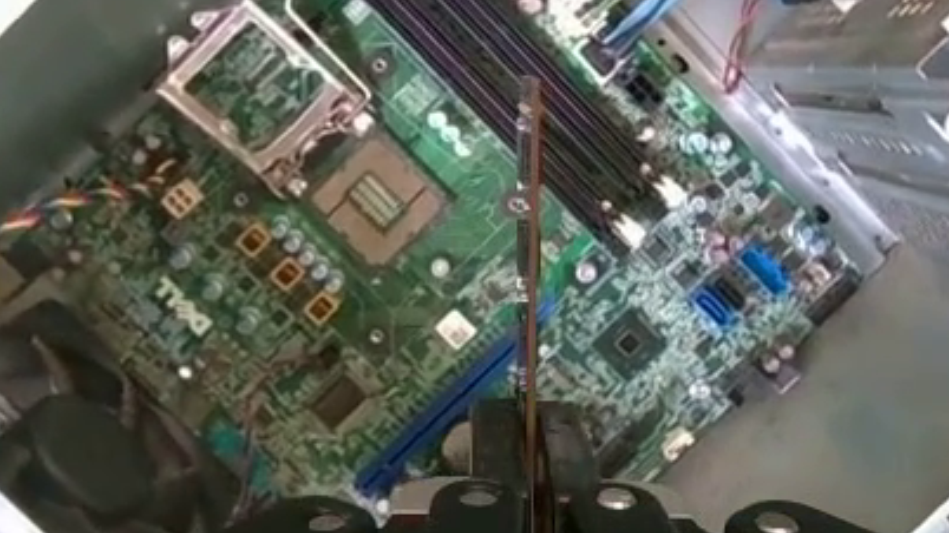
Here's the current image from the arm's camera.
| width of the CPU socket | 3.9 cm |
| the motherboard at (416, 347) to the CPU socket at (378, 199) straight line | 6.1 cm |
